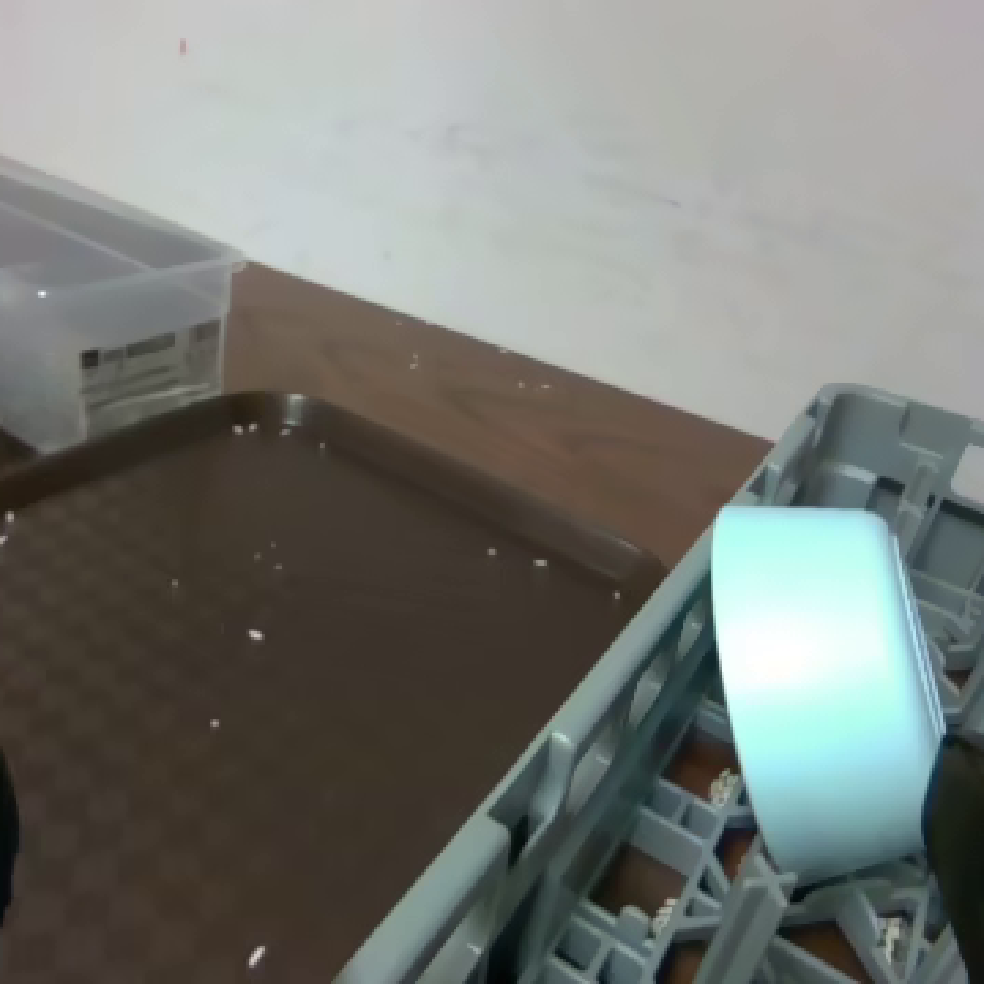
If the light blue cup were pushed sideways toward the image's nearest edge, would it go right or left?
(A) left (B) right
B

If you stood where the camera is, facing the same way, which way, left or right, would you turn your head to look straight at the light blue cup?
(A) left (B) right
B

